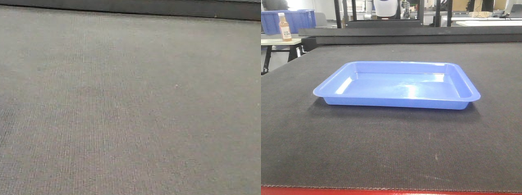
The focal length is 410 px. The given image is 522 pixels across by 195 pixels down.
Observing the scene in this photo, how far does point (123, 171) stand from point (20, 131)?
123 millimetres

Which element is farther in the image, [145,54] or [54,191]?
[145,54]

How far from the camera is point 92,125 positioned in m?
0.445

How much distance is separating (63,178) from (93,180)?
2.6cm

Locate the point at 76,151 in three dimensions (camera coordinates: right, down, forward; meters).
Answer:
(-0.052, 0.053, 0.394)

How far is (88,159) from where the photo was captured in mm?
382

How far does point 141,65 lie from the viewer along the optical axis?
0.650 m

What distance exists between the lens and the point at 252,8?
96.5cm

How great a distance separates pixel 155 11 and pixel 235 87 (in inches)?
15.66

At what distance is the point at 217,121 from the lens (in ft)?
1.609

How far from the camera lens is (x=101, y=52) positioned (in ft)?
2.273

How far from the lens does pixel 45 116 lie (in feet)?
1.487

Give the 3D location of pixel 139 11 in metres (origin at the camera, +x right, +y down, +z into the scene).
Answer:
(0.020, -0.195, 0.936)

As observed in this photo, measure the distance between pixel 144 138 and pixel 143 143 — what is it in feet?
0.040

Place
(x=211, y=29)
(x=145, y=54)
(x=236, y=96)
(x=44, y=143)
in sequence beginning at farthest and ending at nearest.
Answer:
1. (x=211, y=29)
2. (x=145, y=54)
3. (x=236, y=96)
4. (x=44, y=143)

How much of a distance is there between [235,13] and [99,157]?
2.235ft

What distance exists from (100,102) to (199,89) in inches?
5.86

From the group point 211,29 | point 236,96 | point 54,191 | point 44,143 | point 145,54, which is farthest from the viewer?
point 211,29

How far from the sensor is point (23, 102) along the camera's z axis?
1.583 ft

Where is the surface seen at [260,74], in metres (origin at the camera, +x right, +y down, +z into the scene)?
(0.198, -0.035, 0.658)

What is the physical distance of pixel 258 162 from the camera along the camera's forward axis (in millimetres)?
415

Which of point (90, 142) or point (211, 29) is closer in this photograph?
point (90, 142)
